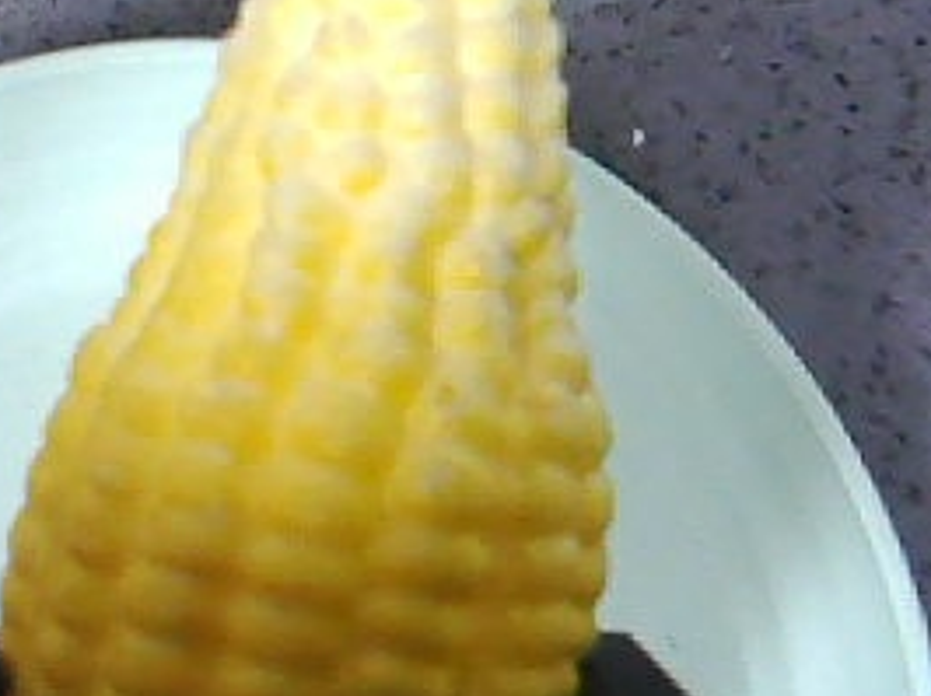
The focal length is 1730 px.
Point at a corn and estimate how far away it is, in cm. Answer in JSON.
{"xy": [302, 582], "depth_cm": 9.7}
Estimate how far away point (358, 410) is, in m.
0.098
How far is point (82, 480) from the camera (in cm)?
10.4
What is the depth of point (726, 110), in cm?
25.5
